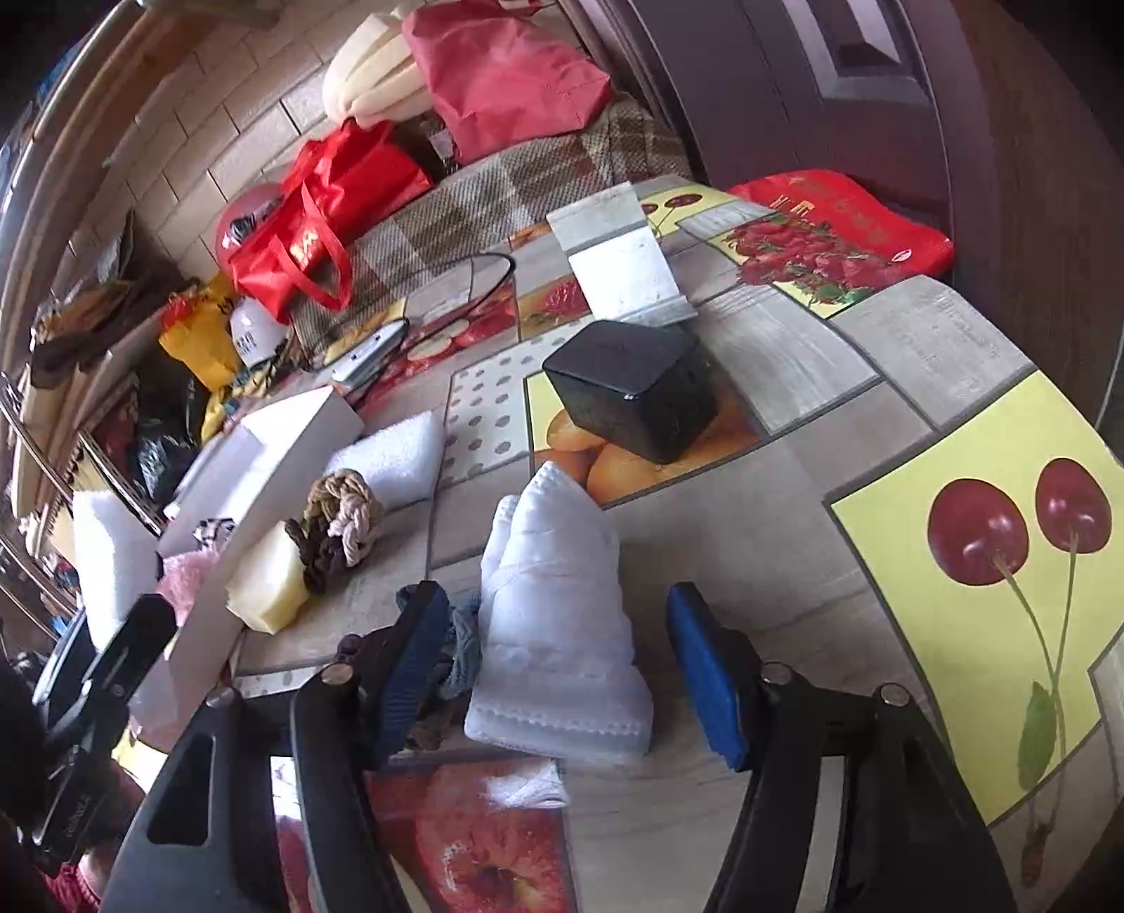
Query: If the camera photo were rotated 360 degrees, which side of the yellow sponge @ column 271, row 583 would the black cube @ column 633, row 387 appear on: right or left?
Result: right
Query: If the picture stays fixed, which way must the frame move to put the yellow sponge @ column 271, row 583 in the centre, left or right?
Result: left
